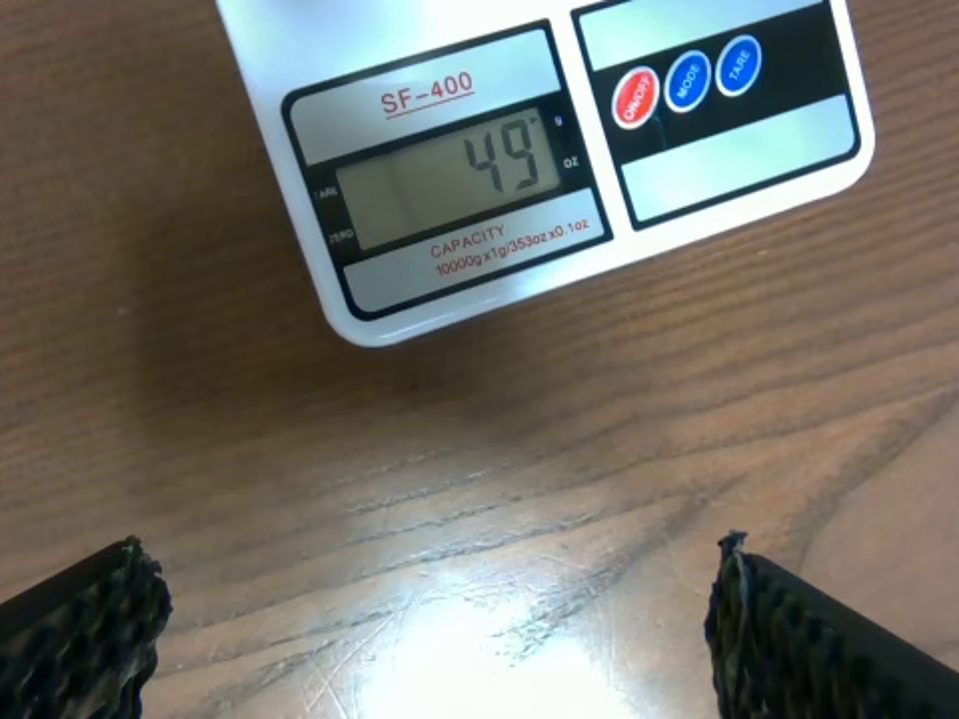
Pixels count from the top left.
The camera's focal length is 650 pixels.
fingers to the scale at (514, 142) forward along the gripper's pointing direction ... 0.09 m
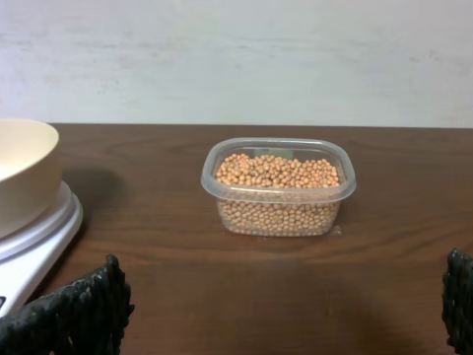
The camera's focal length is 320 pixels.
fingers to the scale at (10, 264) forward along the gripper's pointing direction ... 0.15 m
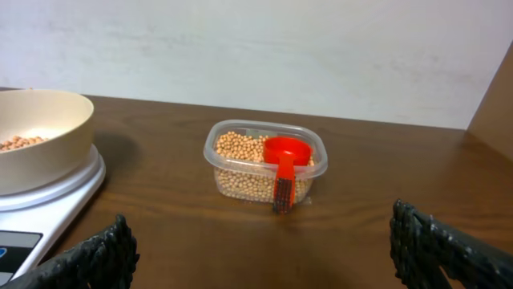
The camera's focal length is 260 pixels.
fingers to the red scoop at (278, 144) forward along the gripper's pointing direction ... 0.26 m
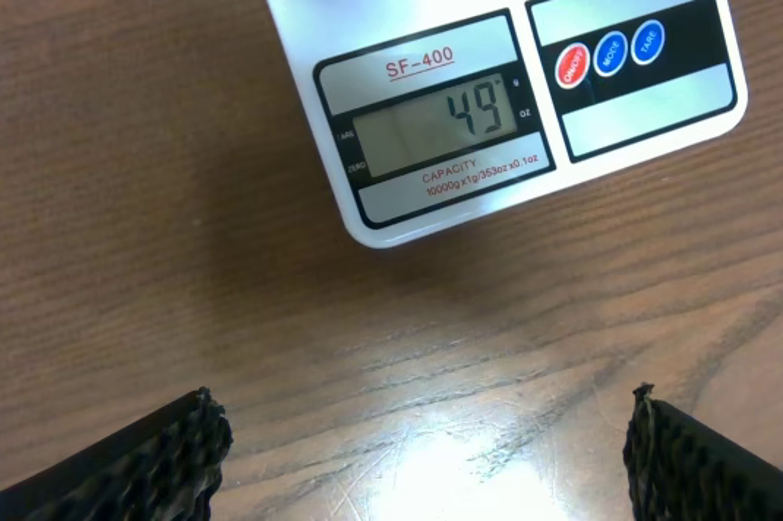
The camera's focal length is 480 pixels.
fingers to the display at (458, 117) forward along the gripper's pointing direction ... 0.09 m
